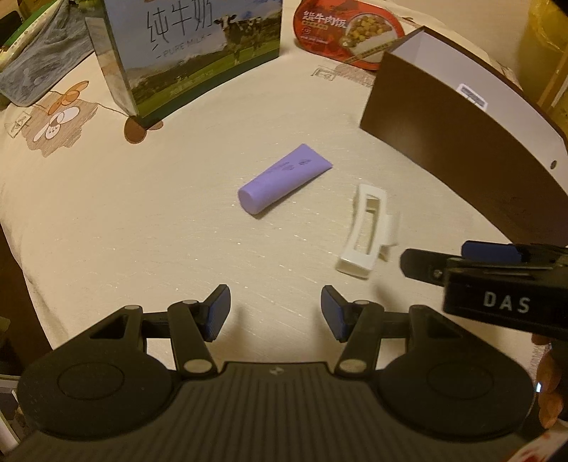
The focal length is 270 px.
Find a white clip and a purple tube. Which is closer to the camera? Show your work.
White clip: pixel (358, 263), depth ≈ 20.9 cm
Purple tube: pixel (302, 164), depth ≈ 26.9 cm
Compare the depths: 20.9 < 26.9
Answer: white clip
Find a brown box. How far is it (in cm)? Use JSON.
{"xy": [436, 103], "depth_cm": 22.0}
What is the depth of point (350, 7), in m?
0.330
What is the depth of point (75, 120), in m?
0.322
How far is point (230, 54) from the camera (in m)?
0.321
